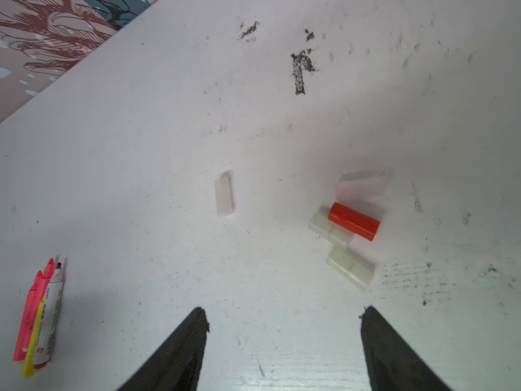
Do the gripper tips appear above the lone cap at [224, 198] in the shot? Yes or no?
No.

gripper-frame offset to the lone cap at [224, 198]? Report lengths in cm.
Using the gripper's own axes, the move from the fingertips to the lone cap at [224, 198] is 6.1 centimetres left, 2.2 centimetres down and 14.4 centimetres forward.

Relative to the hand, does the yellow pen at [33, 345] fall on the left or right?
The yellow pen at [33, 345]? left.

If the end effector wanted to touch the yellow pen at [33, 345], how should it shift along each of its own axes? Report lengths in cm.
It's 35.1 centimetres left, 23.2 centimetres down and 12.7 centimetres forward in the gripper's frame.

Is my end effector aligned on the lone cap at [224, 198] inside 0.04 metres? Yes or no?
No.

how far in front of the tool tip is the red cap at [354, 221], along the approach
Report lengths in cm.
Around 8.3 centimetres forward.

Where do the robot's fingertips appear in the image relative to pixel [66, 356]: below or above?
In the image, the robot's fingertips are above pixel [66, 356].

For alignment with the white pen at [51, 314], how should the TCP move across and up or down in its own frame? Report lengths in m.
To line the gripper up with the white pen at [51, 314] in its own frame, it should move 0.328 metres left and 0.198 metres down.

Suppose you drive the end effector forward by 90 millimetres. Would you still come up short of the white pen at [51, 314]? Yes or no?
Yes.

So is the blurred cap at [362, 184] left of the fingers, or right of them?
Right for the blurred cap at [362, 184].

